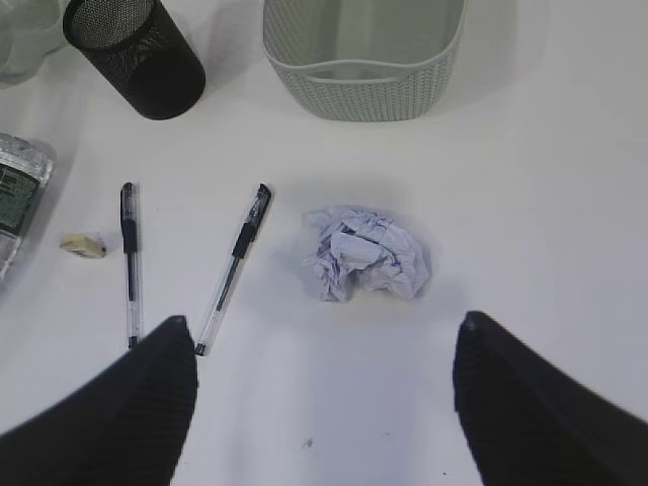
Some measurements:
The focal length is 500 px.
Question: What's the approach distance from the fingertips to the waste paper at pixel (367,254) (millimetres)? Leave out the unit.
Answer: 212

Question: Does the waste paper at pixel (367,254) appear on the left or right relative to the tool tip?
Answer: right

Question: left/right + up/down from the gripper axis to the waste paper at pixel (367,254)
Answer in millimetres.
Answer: 37 right, then 93 down

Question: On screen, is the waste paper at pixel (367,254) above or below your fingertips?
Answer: above

